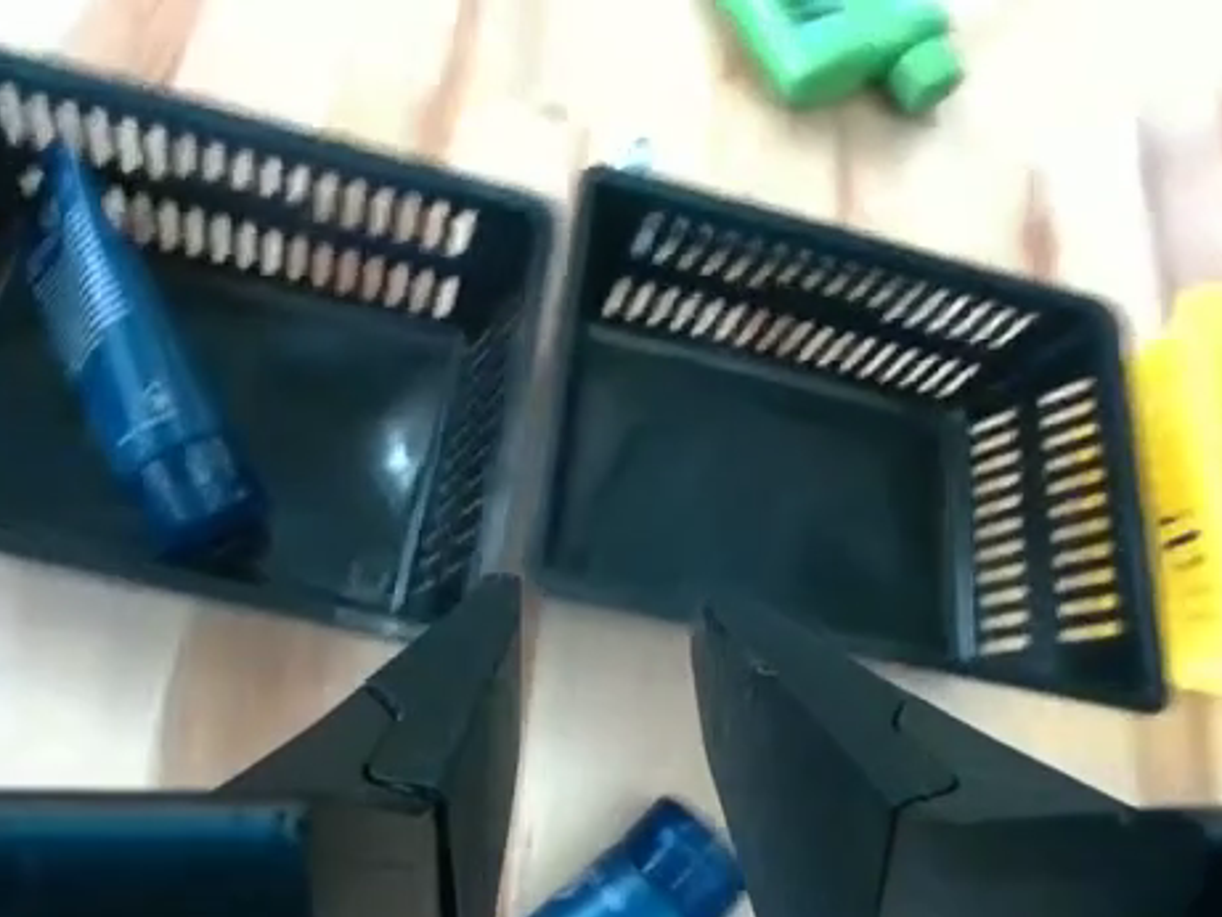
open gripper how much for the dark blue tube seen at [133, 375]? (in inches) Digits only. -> 1.1
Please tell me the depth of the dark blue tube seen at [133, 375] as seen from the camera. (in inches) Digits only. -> 7.9
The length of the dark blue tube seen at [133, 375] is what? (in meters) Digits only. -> 0.102
